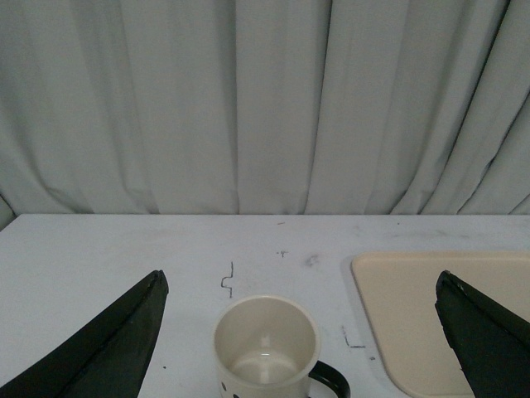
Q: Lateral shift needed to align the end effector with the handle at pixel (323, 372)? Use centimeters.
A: 3.9 cm to the right
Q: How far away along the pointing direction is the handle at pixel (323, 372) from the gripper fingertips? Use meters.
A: 0.087 m
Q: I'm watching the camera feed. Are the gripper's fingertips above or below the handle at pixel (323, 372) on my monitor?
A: above
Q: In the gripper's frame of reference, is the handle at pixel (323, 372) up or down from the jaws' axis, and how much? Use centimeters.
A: 18.6 cm down
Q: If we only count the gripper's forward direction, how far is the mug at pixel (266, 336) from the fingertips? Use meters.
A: 0.155 m
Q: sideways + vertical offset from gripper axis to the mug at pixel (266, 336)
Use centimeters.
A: 0.7 cm to the left, then 22.7 cm down
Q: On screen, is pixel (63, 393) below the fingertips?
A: yes
